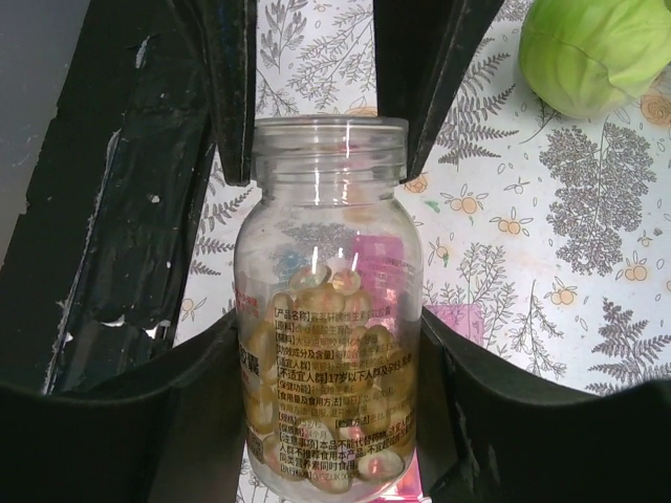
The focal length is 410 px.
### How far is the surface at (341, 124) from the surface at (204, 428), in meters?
0.071

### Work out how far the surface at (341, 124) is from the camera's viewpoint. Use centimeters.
9.0

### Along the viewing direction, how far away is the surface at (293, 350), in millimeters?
98

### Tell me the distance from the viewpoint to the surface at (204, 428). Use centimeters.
8.7

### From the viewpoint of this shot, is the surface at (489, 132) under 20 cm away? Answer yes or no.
no

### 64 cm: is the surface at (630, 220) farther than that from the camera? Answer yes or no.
no

